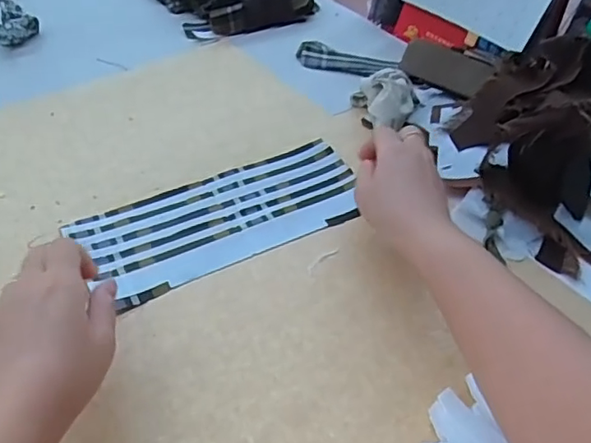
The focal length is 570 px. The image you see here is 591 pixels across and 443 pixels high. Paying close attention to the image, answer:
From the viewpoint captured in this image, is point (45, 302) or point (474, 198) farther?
point (474, 198)

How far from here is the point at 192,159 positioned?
0.529m

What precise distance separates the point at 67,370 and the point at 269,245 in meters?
0.214

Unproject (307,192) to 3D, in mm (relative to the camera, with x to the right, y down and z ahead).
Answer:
(10, -26, 518)

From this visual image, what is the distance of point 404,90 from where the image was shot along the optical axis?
0.572 metres

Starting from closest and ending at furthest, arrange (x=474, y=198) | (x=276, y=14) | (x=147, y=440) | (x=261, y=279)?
(x=147, y=440) → (x=261, y=279) → (x=474, y=198) → (x=276, y=14)

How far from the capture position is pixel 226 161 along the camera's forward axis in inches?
21.02

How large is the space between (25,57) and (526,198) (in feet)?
1.809

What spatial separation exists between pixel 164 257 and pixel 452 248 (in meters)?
0.220

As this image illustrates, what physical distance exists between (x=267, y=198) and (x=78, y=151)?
187 millimetres

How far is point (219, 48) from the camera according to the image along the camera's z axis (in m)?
0.682

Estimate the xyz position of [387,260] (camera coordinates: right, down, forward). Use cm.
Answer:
(7.6, 3.2, 47.7)

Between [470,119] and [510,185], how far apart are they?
9.2cm

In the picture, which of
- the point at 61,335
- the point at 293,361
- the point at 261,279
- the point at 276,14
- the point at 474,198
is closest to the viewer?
the point at 61,335

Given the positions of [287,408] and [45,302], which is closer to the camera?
[45,302]

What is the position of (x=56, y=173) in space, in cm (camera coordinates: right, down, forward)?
(-21.8, -4.4, 50.0)

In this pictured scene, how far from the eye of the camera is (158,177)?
1.679 feet

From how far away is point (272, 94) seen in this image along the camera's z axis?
0.620 m

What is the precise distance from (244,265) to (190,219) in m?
0.068

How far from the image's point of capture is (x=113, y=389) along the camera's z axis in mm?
369

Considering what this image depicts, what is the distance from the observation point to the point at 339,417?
1.240 ft

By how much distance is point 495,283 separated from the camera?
34.7cm

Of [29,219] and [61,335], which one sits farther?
[29,219]
